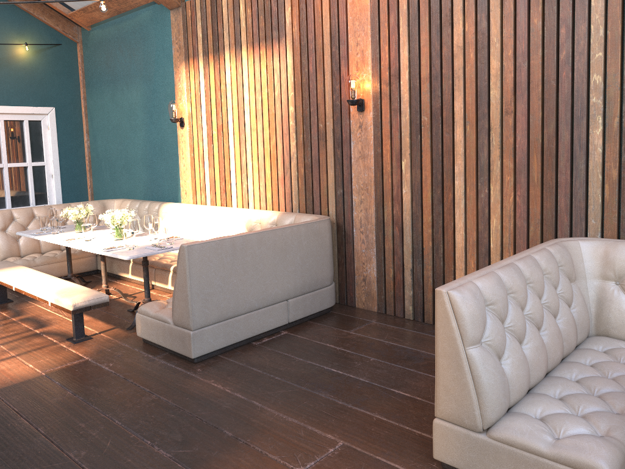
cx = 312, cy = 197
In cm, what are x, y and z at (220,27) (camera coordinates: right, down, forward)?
(-102, -187, 594)

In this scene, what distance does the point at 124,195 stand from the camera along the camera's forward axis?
786 cm

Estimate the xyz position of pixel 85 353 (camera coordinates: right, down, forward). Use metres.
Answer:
(-1.72, 1.18, 4.09)

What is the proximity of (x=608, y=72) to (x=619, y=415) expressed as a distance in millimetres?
2114

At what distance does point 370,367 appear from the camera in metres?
3.65

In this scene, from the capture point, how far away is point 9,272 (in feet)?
17.0

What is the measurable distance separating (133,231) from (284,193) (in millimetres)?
1544

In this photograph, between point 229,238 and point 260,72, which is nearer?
point 229,238

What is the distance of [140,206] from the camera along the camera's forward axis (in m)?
7.05

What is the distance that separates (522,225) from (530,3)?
1.53 m

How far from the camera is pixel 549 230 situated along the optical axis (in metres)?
3.75

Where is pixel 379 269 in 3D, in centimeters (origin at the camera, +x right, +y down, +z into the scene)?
(59, 63, 477)

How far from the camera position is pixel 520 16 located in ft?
12.3

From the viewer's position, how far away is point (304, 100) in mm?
5192

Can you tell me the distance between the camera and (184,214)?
635 centimetres

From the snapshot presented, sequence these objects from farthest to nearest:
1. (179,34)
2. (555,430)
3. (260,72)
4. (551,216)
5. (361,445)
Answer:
1. (179,34)
2. (260,72)
3. (551,216)
4. (361,445)
5. (555,430)

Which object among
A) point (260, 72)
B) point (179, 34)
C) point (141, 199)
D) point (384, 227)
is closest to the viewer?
point (384, 227)

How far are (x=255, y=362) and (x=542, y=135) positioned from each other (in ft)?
8.38

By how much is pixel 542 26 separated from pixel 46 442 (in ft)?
12.9

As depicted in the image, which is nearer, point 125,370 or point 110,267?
point 125,370

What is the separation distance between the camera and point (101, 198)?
835 centimetres

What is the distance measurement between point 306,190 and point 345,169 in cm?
53

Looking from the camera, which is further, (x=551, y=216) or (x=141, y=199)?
(x=141, y=199)
